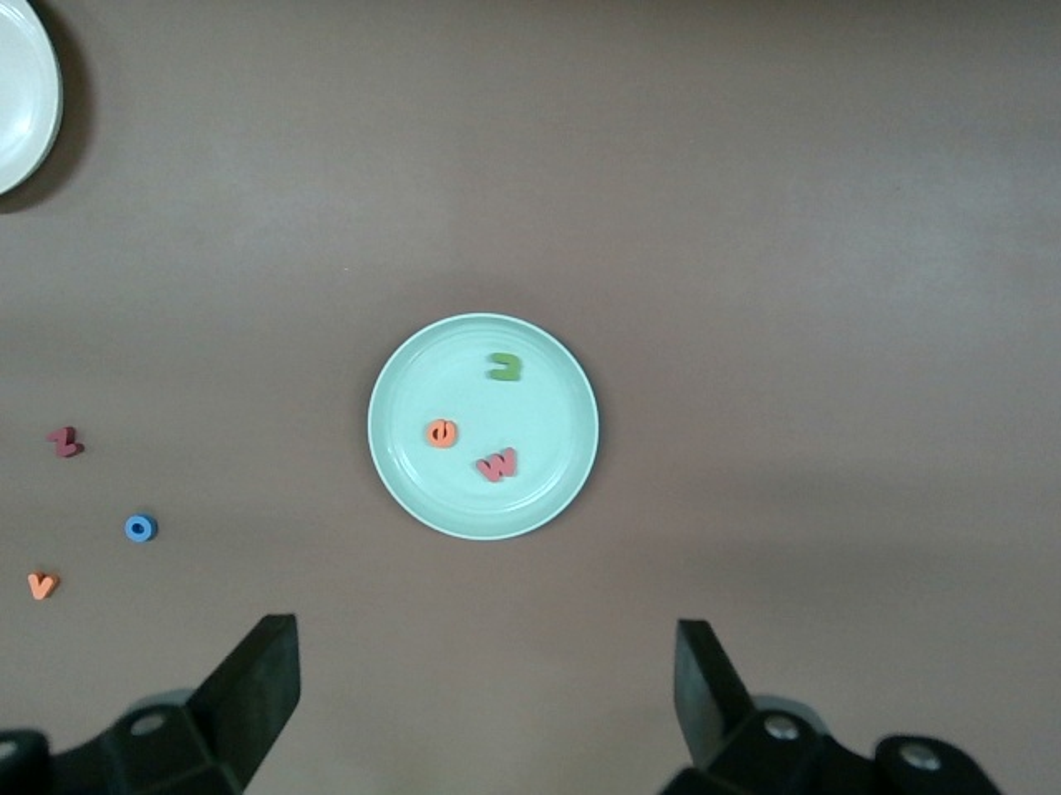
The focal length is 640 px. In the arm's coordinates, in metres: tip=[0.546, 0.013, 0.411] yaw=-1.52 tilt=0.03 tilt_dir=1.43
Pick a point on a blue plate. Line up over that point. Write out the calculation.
Blue plate: at (488, 373)
Where the gripper would land: (531, 416)
Offset right in the image: about -0.037 m
Offset up in the image: about 0.039 m
Image right, in the arm's axes = (cos(yaw), sin(yaw)) = (cos(-1.52), sin(-1.52)) = (0.051, -0.999)
Image up, in the arm's axes = (-sin(yaw), cos(yaw)) = (0.999, 0.051)
Move = offset right * image right + offset up * image up = -0.037 * (0.051, -0.999) + 0.039 * (0.999, 0.051) = (0.037, 0.039) m
Target = tip + move = (0.546, 0.013) + (0.037, 0.039) = (0.583, 0.052) m
Distance to move = sqrt(0.037^2 + 0.039^2) = 0.054 m
Lined up to begin with (within 0.02 m)? 0.054 >= 0.02, so no
